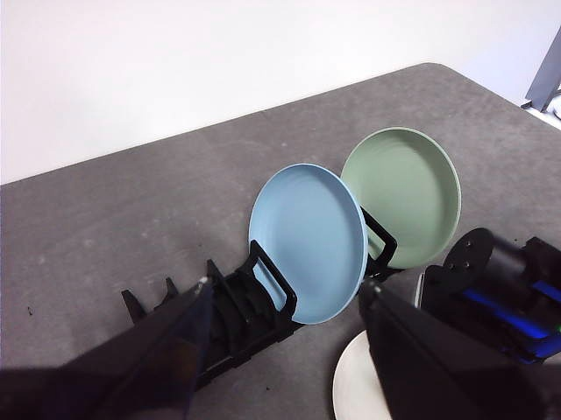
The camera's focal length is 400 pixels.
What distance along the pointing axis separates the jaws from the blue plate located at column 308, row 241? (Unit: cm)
36.9 centimetres
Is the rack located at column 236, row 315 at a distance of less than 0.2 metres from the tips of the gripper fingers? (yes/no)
No
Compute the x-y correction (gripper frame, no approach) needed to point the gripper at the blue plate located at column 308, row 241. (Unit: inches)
1.1 inches right, 6.1 inches down
